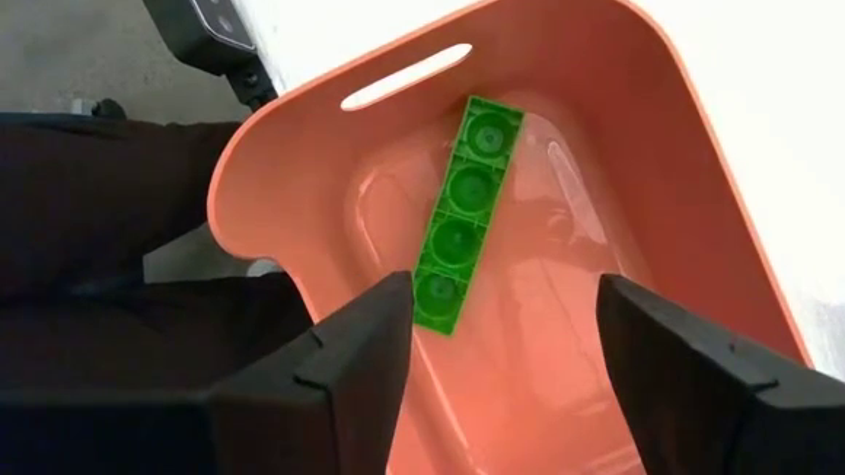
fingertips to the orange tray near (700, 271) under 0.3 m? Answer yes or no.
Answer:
Yes.
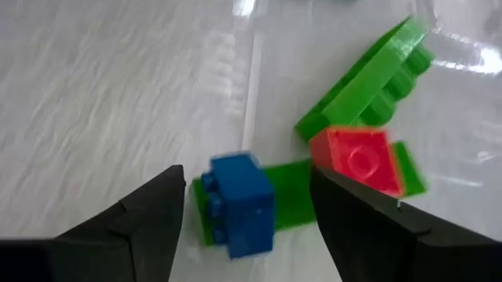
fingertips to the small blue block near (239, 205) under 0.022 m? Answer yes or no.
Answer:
Yes.
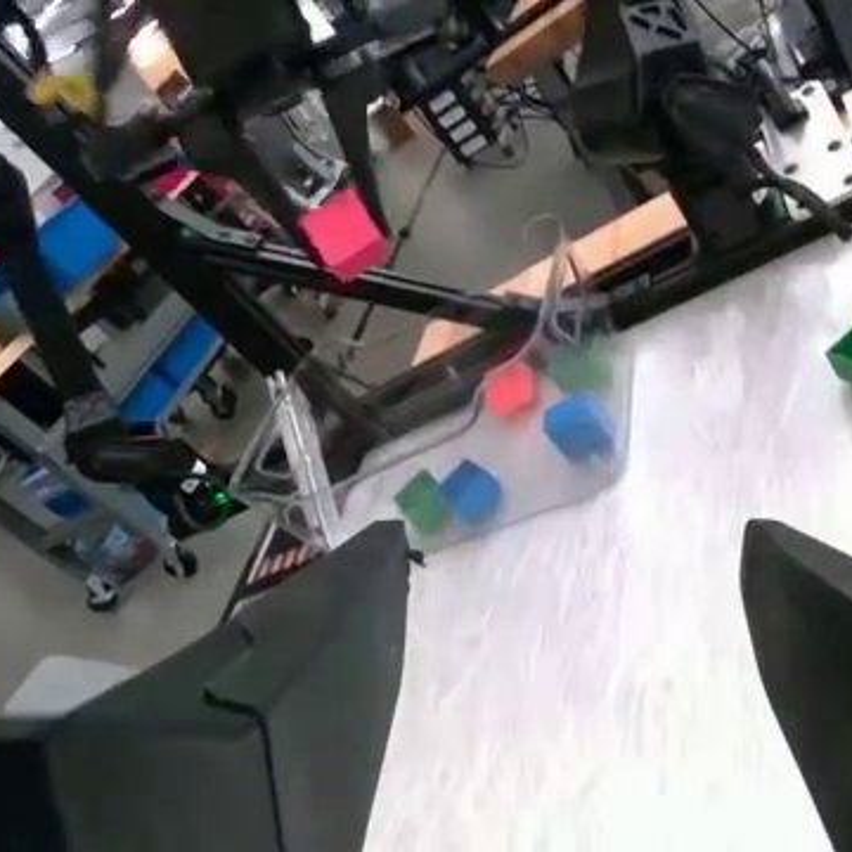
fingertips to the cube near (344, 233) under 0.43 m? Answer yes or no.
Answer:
Yes.
